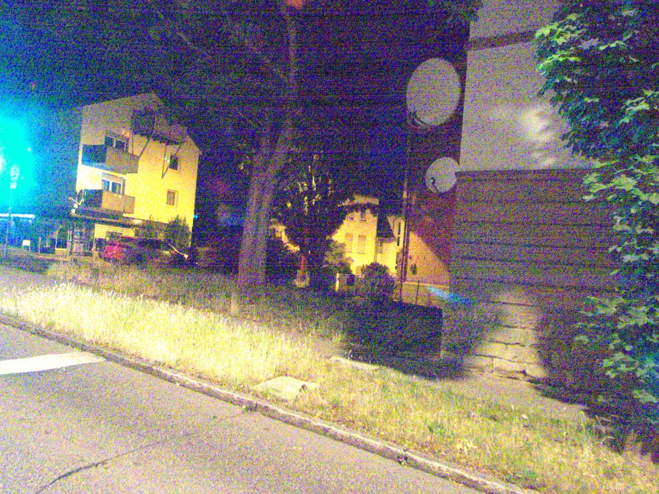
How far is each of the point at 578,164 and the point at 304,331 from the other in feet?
16.8

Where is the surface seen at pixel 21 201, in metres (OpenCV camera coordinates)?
(-21.21, -3.02, 30.41)

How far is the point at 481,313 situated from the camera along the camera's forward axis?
7260mm

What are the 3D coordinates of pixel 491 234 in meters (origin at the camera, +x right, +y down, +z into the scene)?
(2.42, -0.18, 7.34)

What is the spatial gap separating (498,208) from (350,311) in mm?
5972

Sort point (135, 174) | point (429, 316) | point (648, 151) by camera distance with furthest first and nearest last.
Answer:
point (135, 174), point (429, 316), point (648, 151)

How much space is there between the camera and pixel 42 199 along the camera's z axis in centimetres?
2928

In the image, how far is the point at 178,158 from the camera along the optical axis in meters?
35.9

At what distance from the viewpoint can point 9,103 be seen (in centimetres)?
3321

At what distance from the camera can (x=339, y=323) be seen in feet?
32.8

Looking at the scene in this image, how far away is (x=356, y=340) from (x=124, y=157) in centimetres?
2601

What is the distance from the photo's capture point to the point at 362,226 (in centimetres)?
4259

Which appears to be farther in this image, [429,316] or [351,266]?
[351,266]

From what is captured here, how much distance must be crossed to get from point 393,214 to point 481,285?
3753 cm

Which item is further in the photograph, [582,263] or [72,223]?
[72,223]

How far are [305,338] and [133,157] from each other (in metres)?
26.5

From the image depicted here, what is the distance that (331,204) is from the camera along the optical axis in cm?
2188

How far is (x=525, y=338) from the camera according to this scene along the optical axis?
6.97 m

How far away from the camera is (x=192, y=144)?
37.0 metres

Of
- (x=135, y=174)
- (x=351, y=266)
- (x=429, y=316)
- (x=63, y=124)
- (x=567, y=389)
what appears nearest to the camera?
(x=567, y=389)

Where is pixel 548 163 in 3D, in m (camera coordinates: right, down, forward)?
(3.13, -1.15, 7.12)

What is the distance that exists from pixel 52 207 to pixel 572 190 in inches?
1214

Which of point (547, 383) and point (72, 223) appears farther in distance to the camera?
point (72, 223)
